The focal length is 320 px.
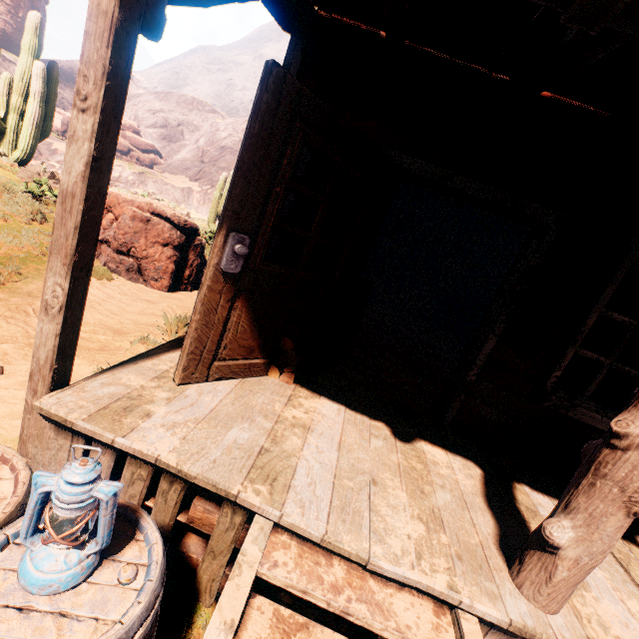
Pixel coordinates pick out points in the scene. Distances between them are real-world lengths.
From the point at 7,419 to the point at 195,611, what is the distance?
212 cm

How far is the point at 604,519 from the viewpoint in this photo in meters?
1.56

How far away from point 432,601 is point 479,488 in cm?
111

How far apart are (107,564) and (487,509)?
240 centimetres

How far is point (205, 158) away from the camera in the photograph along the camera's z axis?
3966cm

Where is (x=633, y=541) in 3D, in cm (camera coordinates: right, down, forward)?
(267, 189, 272)

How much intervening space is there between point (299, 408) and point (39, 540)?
5.78 feet

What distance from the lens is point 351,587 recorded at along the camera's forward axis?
1.62m

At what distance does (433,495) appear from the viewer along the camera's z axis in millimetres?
2279

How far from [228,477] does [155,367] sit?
1170 millimetres

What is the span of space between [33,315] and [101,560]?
4150 mm

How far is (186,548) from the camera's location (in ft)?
6.60

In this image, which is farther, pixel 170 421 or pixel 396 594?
pixel 170 421

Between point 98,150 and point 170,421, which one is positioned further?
point 170,421

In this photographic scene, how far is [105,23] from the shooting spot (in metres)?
1.42

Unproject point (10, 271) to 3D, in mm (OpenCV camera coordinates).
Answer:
(-4579, -718, 4734)

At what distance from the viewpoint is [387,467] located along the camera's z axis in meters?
2.38

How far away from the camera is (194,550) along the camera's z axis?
6.63 ft

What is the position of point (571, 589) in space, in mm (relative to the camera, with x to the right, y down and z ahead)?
(1327, 1422, 1682)

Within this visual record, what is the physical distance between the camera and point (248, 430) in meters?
2.18

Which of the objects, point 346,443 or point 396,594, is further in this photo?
point 346,443

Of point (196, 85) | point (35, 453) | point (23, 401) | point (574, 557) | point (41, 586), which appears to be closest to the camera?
point (41, 586)

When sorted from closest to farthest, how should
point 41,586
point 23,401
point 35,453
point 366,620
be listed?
1. point 41,586
2. point 366,620
3. point 35,453
4. point 23,401
